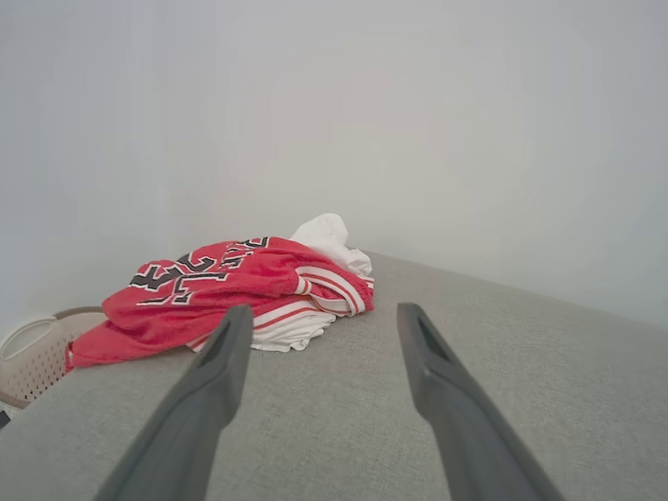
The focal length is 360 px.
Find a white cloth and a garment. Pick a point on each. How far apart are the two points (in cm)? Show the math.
White cloth: pixel (321, 234), depth ≈ 41.4 cm
Garment: pixel (262, 273), depth ≈ 33.1 cm
Gap in the image plane ≈ 6.6 cm
Depth gap = 41.4 - 33.1 = 8.3 cm
Distance = √(gap in the image plane² + depth gap²) = √(6.6² + 8.3²) = 10.6 cm
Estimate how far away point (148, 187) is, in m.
0.805
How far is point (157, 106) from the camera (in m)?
0.750
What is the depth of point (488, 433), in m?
0.063
